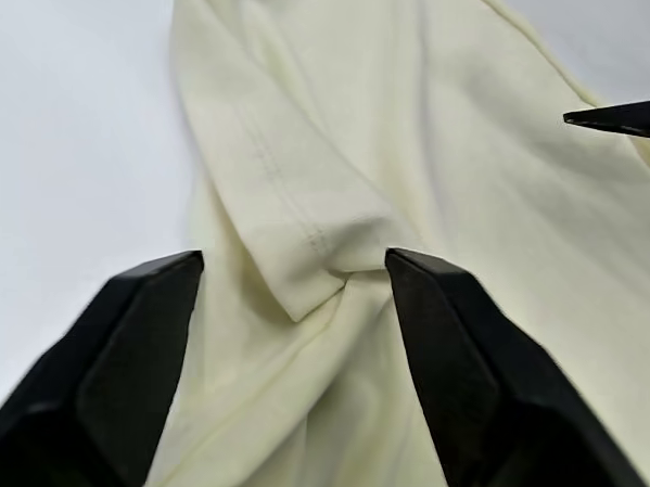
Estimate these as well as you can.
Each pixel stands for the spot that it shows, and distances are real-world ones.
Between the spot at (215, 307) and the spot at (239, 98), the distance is 7.4 cm.
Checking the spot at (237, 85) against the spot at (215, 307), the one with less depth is the spot at (215, 307).
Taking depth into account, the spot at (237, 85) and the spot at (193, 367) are 9.8 cm apart.
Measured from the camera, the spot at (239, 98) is 11.9 cm away.
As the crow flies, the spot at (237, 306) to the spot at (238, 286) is 0.6 cm.
